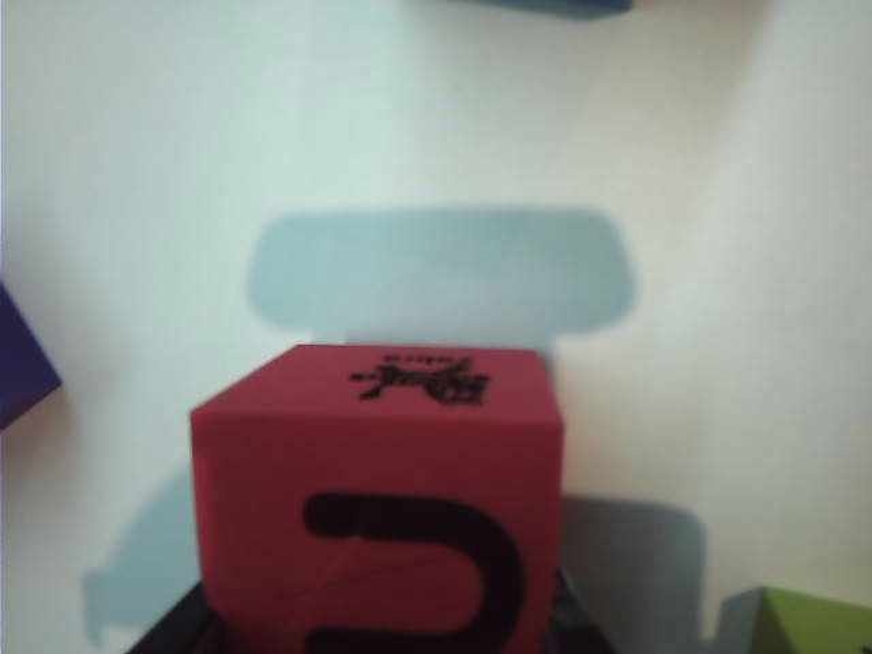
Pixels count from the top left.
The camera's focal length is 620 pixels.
Prompt: Lateral offset direction of the blue block at 29,378 relative to the TCP: left or right?
Response: Compared with the jaws, the blue block at 29,378 is off to the left.

Prompt: Does the TCP fall short of the blue block at 29,378 after 0.04m along its heading?
Response: Yes.

